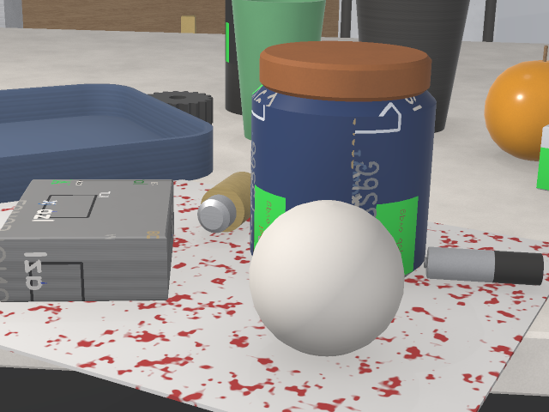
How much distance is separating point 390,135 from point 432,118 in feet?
0.097

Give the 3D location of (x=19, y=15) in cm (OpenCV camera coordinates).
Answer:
(-51.1, -38.0, 186.3)

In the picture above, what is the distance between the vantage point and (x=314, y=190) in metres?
0.386

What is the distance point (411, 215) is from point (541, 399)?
1.510 metres

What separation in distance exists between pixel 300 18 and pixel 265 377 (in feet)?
1.164

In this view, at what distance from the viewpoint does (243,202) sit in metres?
0.466

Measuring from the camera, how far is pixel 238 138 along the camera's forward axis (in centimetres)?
67.3

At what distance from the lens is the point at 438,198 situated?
541 millimetres

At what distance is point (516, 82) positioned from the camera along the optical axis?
600 millimetres

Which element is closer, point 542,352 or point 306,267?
point 306,267

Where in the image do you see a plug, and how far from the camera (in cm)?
[226,204], 45.7 cm

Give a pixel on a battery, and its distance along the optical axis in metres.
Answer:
(484,265), 0.408 metres

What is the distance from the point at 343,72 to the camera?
372mm

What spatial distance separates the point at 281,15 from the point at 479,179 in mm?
171

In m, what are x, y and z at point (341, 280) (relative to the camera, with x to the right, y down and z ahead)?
(0.023, 0.025, 0.313)

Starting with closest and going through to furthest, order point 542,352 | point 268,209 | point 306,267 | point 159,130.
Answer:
1. point 306,267
2. point 542,352
3. point 268,209
4. point 159,130

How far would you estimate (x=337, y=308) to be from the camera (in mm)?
315

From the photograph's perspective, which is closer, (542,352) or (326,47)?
(542,352)

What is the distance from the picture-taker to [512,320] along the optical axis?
0.377m
